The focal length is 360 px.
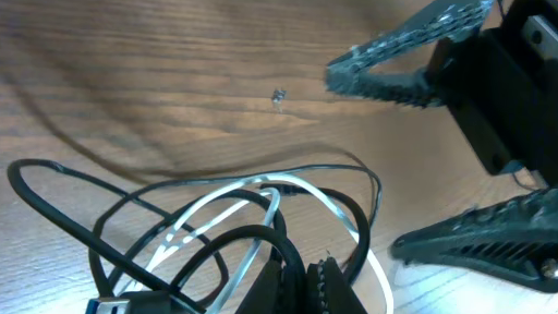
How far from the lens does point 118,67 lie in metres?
0.28

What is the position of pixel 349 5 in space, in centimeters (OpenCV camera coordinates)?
(8.6, -18.3, 42.3)

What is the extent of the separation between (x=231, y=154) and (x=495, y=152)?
0.730 feet

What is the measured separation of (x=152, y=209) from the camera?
289 mm

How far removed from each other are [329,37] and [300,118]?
0.11 metres

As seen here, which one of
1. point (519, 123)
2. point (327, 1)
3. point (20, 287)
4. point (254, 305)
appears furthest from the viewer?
point (327, 1)

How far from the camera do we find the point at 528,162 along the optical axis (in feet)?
0.48

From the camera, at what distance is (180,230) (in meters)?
0.30

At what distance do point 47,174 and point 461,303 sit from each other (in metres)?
0.55

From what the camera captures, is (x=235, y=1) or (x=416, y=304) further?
(x=416, y=304)

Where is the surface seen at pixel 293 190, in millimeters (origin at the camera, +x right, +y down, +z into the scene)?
(16, 34, 364)

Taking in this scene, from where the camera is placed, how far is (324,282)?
7.9 cm

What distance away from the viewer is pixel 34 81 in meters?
0.25

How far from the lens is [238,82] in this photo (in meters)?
0.34

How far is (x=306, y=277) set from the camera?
0.287 feet

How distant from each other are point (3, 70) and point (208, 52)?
14.7 centimetres

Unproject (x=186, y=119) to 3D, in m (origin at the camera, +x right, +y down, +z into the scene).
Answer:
(-0.078, -0.032, 0.308)

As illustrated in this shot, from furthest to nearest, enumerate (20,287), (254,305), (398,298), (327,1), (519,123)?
(398,298), (327,1), (20,287), (519,123), (254,305)

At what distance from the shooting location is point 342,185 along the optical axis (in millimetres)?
400

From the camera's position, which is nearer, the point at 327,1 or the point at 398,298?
the point at 327,1

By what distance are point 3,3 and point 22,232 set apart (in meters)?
0.15

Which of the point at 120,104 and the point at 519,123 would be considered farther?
the point at 120,104

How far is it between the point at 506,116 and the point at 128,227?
26.3cm
